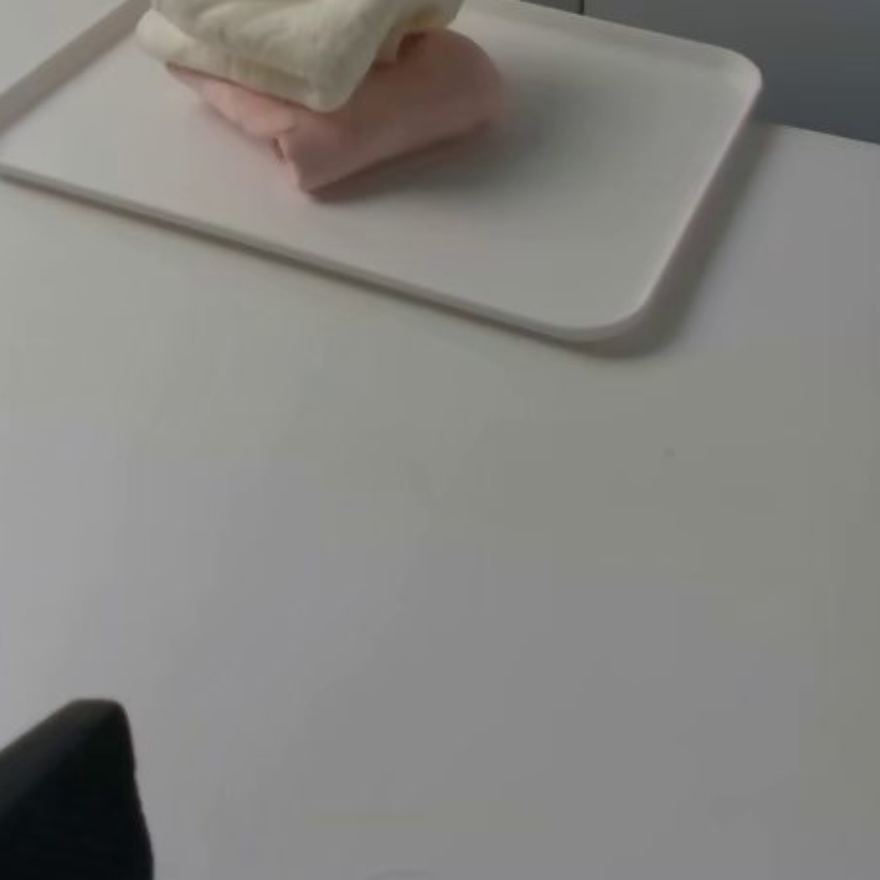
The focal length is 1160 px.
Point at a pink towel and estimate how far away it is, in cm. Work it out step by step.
Location: (441, 91)
Endpoints: (241, 128), (502, 92)
Size in pixels = √((502 - 241)² + (128 - 92)²) = 263 px
Real size ≈ 13.8 cm
Depth = focal length × real size / size in pixels = 1160 × 13.8 / 263 = 60.9 cm
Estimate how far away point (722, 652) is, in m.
0.420
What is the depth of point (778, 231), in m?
0.585
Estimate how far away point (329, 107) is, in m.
0.563
